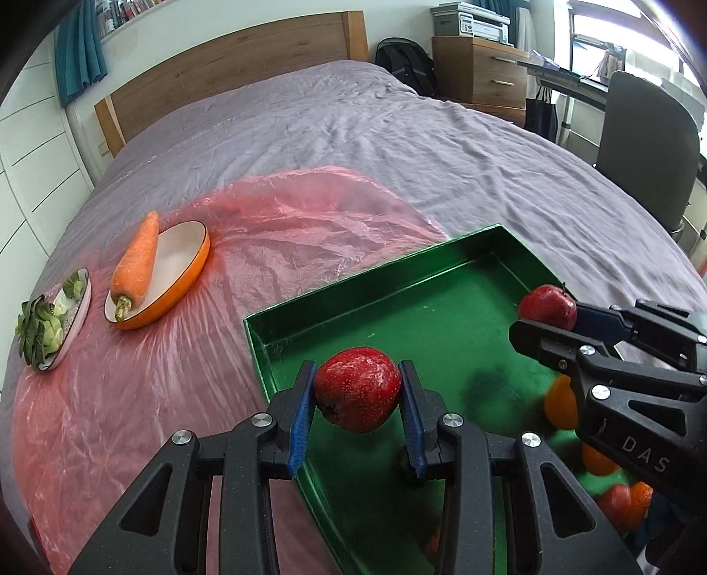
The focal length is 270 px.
Sorting detections by x ascending, would the carrot come before or after an object sitting exactly at the image centre? before
Would the dark red apple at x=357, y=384 need a longer hook than the carrot to pull it in to the camera? no
If a vertical crop line were drawn between the carrot and the dark red apple, which side, left or right, should you keep to retain the dark red apple? right
First claim: the carrot is nearer the camera than the dark red apple. Second claim: the dark red apple is nearer the camera than the carrot. Which is false, the first claim or the second claim? the first claim
